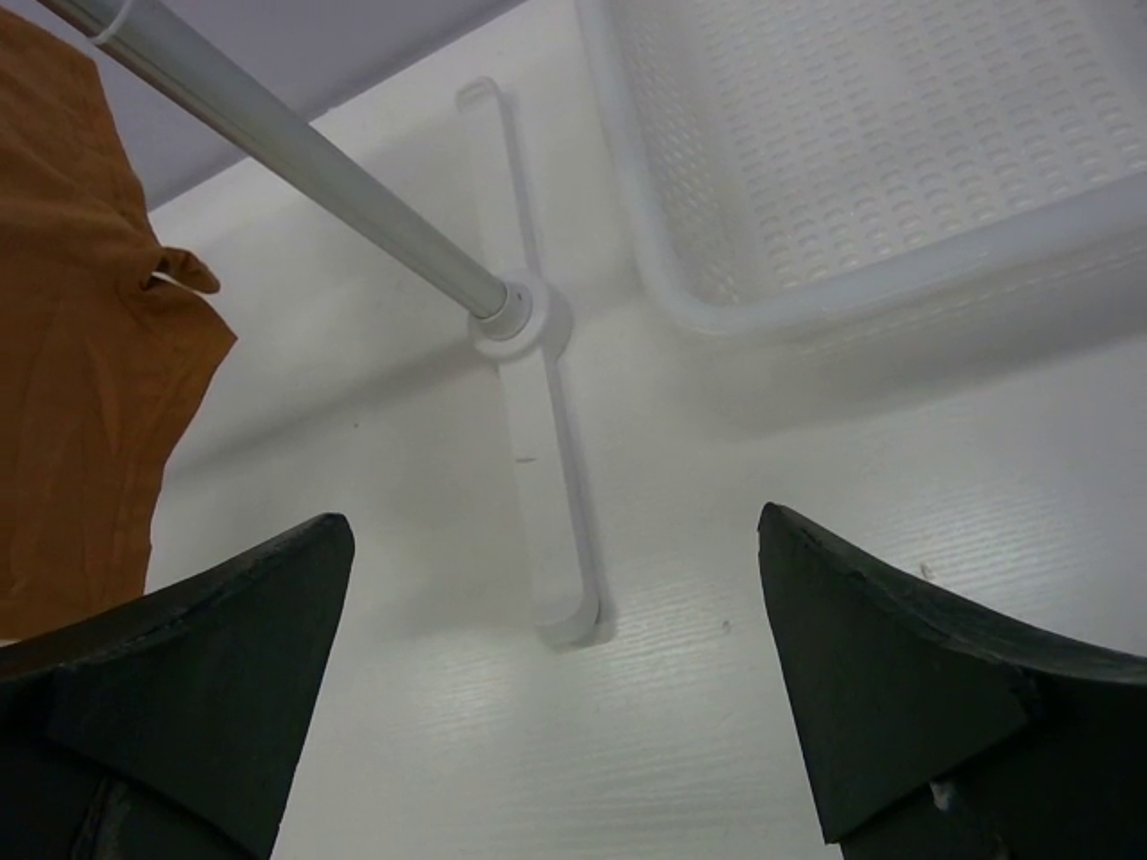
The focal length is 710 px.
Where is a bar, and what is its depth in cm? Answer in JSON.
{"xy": [156, 45], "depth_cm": 22.0}
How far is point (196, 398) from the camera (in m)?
0.34
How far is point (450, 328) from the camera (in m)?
0.46
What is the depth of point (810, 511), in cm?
33.7
